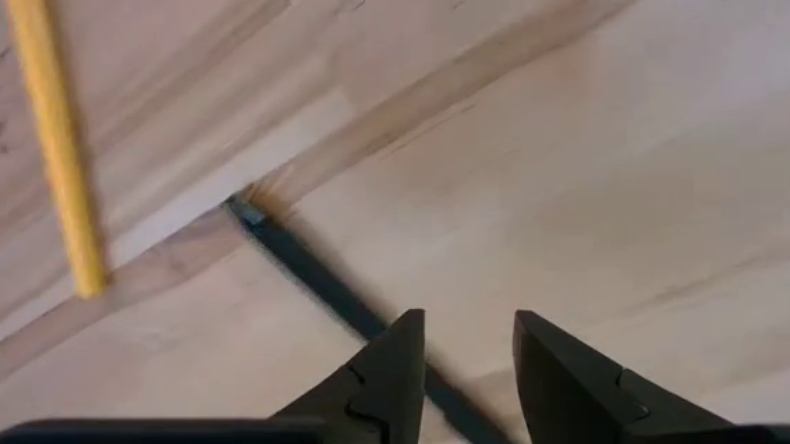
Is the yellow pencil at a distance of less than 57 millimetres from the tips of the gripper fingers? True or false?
false

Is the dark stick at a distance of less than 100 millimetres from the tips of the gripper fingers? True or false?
true

